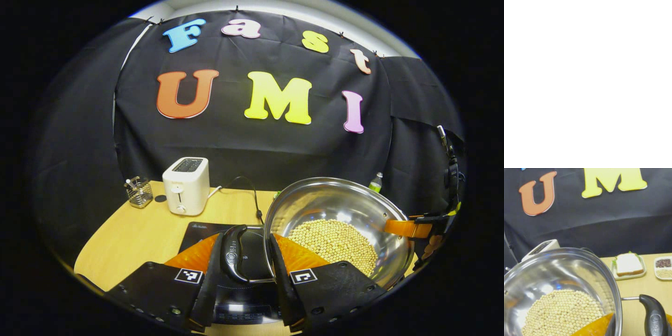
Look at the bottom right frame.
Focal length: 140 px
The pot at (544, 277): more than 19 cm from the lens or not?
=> Yes
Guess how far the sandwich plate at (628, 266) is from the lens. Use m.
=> 0.52 m
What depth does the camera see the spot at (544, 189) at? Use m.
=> 0.73 m
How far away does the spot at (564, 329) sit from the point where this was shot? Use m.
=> 0.19 m
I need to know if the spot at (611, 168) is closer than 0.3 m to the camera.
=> No
